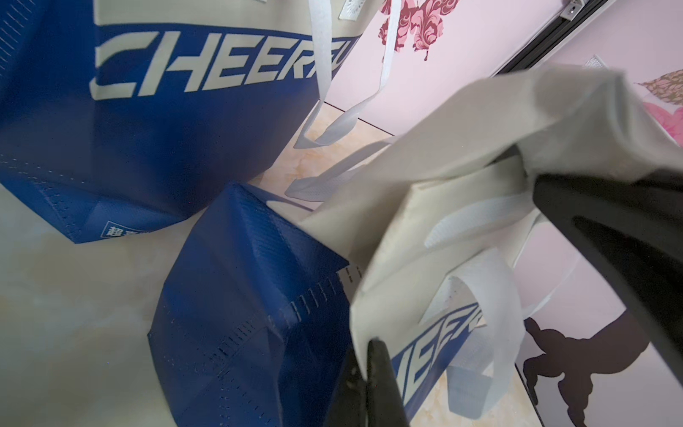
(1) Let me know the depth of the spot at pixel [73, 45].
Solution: 10.0 cm
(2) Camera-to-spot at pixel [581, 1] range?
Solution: 48.6 cm
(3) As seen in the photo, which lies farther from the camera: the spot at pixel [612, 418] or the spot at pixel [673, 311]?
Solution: the spot at pixel [612, 418]
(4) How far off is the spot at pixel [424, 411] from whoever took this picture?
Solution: 31.4 cm
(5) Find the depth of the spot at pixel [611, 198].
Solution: 7.3 cm
